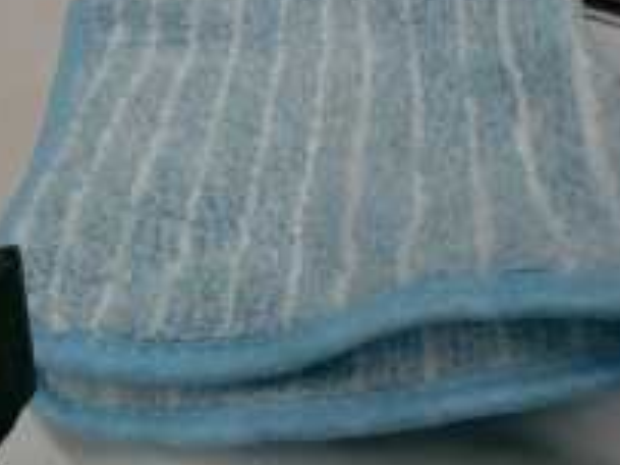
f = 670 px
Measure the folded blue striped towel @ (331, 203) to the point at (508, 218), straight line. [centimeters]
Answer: ~4.3 centimeters
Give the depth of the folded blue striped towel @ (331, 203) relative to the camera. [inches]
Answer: ~6.6 inches
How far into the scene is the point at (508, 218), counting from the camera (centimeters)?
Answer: ~15.0 centimeters
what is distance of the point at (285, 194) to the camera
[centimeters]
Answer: ~17.1 centimeters
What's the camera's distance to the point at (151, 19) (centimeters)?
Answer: ~21.0 centimeters
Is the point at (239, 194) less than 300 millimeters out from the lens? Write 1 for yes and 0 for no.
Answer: 1
